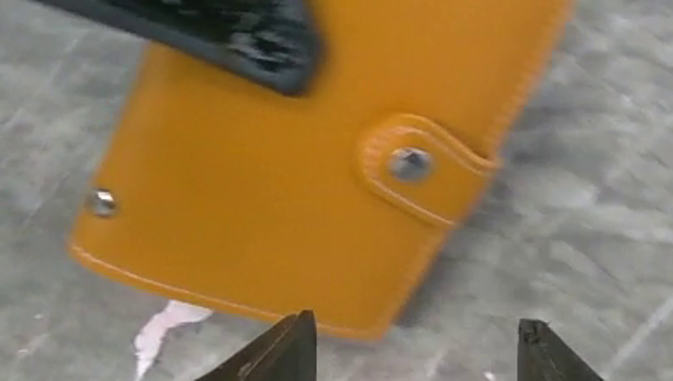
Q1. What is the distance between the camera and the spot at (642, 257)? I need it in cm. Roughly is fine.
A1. 21 centimeters, roughly.

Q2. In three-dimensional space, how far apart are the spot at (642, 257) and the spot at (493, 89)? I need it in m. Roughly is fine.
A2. Straight line: 0.08 meters.

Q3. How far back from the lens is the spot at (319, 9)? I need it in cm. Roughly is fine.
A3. It's roughly 15 centimeters from the lens.

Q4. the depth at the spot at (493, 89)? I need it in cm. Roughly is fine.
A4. It's 17 centimeters away.

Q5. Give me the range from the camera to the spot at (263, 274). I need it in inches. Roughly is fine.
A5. Around 7 inches.

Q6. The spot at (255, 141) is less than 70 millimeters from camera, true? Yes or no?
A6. No.

